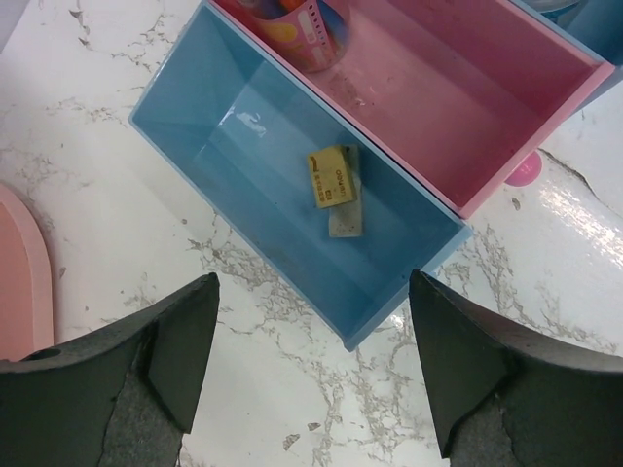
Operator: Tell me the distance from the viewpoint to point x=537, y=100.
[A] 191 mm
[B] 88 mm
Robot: A
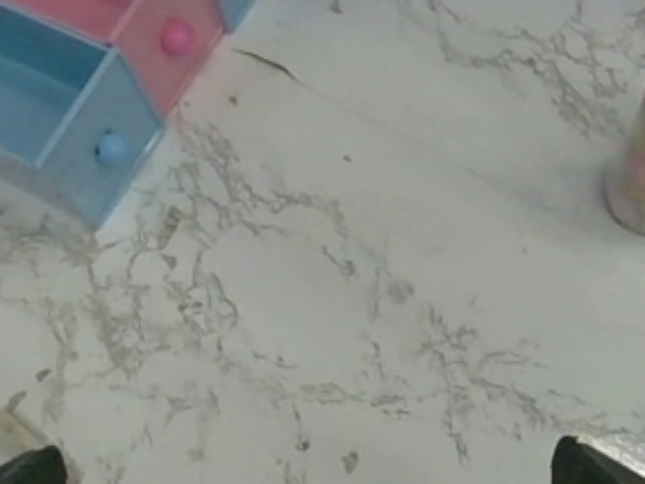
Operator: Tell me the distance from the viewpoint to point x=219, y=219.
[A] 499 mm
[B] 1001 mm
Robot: A
